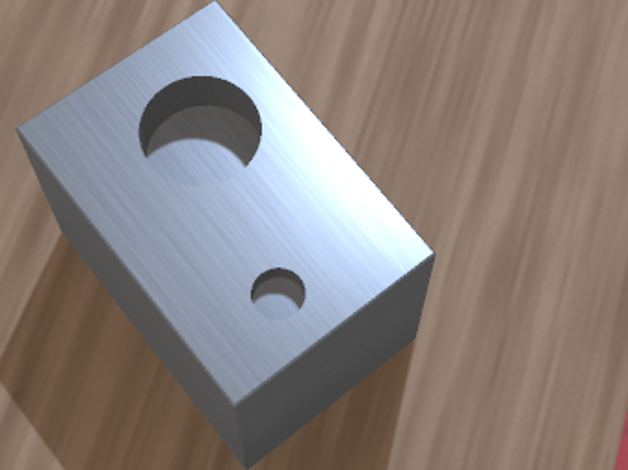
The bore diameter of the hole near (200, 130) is 1 inch.
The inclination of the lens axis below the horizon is 69°.
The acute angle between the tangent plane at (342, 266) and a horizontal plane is 0°.
